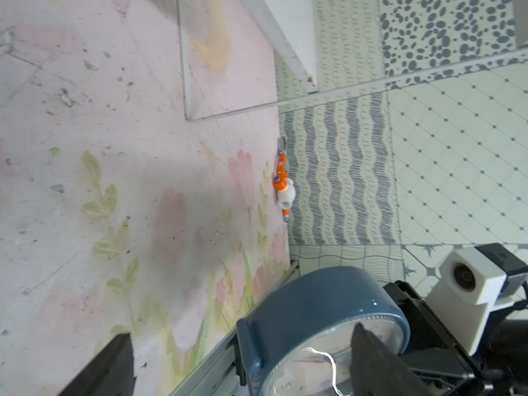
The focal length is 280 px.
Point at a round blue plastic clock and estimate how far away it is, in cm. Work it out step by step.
Position in the image: (296, 331)
Endpoints: (245, 372), (395, 305)
Span in pixels = √((395 − 245)² + (372 − 305)²) = 164 px
Physical span ≈ 11.0 cm
Distance from the camera = focal length × physical span / span in pixels = 280 × 11.0 / 164 = 18.8 cm
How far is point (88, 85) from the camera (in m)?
0.23
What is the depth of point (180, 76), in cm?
35.3
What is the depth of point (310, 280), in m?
0.19
